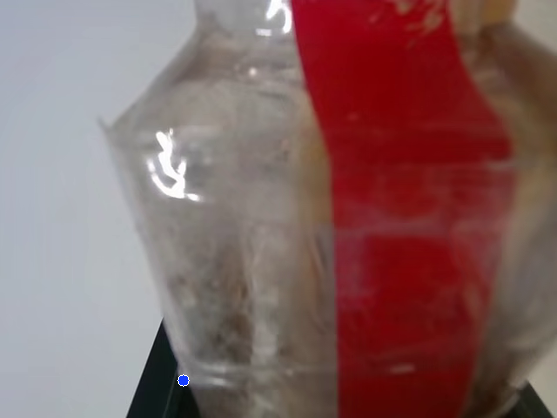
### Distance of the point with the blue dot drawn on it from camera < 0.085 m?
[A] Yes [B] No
A

